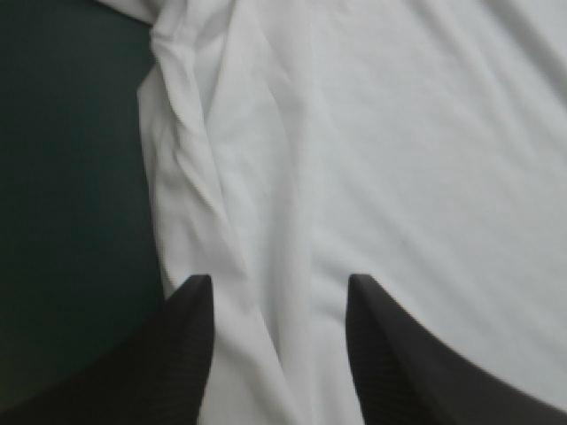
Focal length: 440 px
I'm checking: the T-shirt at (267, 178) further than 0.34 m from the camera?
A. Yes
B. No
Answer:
B.
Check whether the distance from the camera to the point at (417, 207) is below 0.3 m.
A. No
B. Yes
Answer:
B.
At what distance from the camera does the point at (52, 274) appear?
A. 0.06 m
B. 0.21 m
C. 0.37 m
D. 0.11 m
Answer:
B.
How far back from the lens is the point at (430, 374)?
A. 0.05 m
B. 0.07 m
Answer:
B.
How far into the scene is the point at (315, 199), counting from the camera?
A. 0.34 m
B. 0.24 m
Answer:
B.
